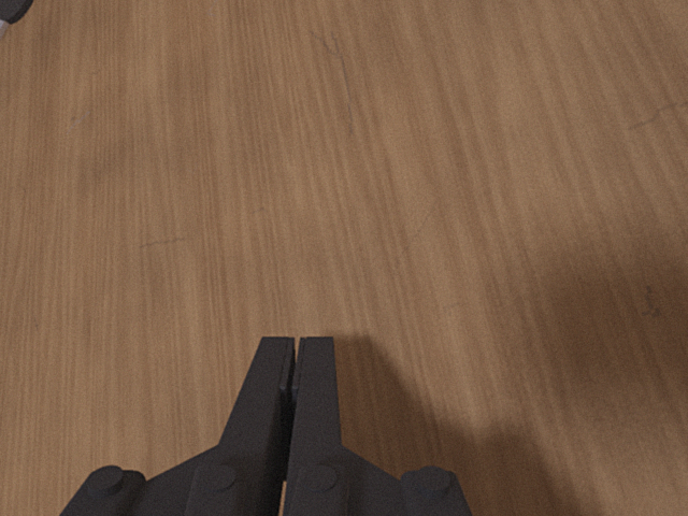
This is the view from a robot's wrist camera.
**Question:** Tell me which way, left or right, the TCP should go for the key.
**Answer:** left

**Question:** Along the gripper's own up/down axis, how far is the key from the gripper's pointing line? Answer in centimeters. A rough figure will do. Write numbers in words.
**Answer:** eight centimetres up

**Question:** How far are you from the surface at (x=186, y=303)? Measure from the fingertips. Answer in centimeters. A rough figure will do. Write numbers in words.
**Answer:** six centimetres

**Question:** left or right to line up w/ the surface at (x=69, y=301)?
**Answer:** left

**Question:** What is the separation between the fingertips and the surface at (x=77, y=301)? Answer in centimeters. A rough figure will do. Write numbers in words.
**Answer:** eleven centimetres

**Question:** How much reach is still needed along the approach axis to get level with the surface at (x=69, y=301)? Answer in centimeters. A rough figure will do. Write numbers in words.
**Answer:** seven centimetres

